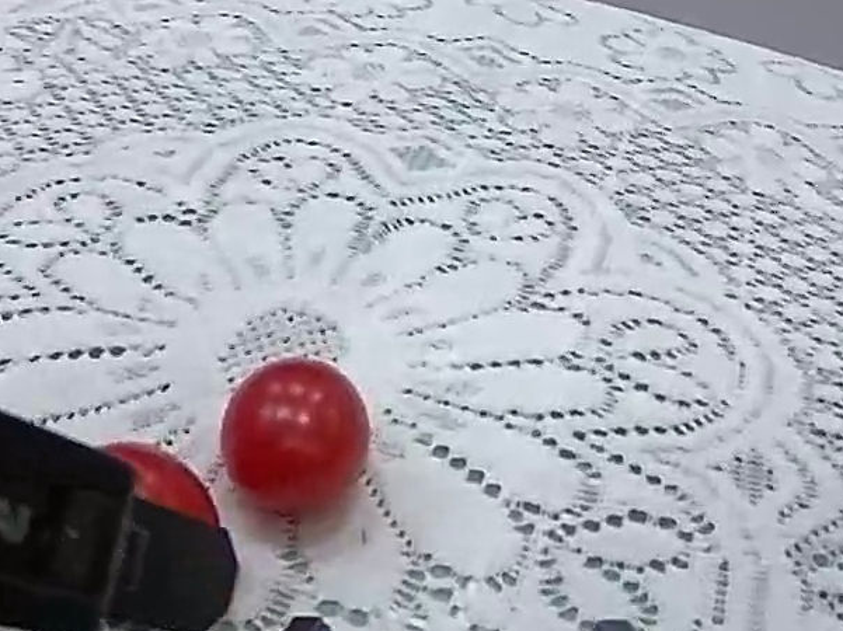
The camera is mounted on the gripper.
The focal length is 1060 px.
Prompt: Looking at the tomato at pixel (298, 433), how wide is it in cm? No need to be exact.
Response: 3 centimeters

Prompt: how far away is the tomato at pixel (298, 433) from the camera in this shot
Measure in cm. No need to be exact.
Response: 20 centimeters

